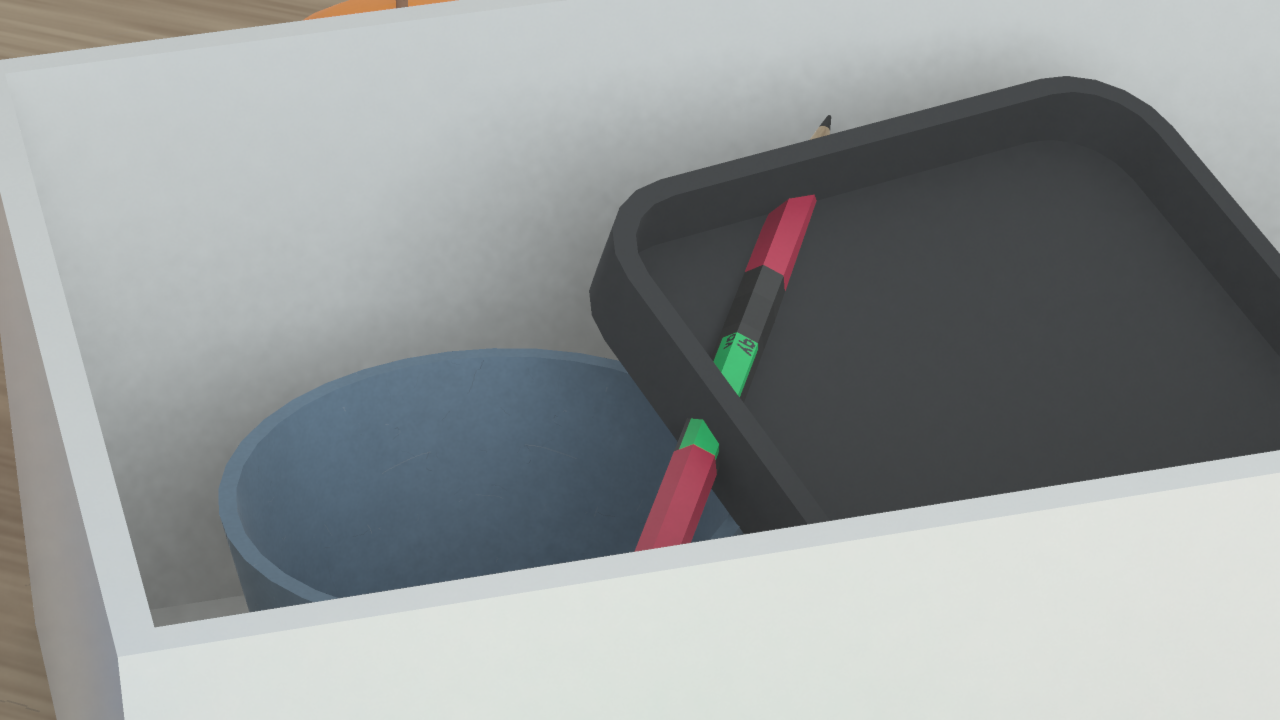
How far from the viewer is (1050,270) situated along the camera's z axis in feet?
2.433

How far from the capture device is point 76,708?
27.90 inches

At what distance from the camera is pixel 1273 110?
817 mm

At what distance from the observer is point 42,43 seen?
1.043m

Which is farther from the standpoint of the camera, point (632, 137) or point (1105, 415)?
point (632, 137)

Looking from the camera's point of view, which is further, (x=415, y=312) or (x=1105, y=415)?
(x=415, y=312)

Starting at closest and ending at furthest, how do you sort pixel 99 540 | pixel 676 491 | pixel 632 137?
pixel 99 540 → pixel 676 491 → pixel 632 137

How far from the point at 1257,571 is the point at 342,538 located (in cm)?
18.1

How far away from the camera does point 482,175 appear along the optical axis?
78.2cm

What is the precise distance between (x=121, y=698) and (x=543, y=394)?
0.165 m

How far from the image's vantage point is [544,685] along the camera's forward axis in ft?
1.977

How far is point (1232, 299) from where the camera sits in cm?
74.9

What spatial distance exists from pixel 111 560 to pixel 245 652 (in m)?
0.030

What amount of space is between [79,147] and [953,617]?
22.0 cm

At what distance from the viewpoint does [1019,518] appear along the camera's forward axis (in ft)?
1.997

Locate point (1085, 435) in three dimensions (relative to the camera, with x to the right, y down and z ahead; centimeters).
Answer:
(7.6, 1.3, 71.6)

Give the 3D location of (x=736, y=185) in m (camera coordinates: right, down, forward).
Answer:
(0.017, -0.030, 0.719)
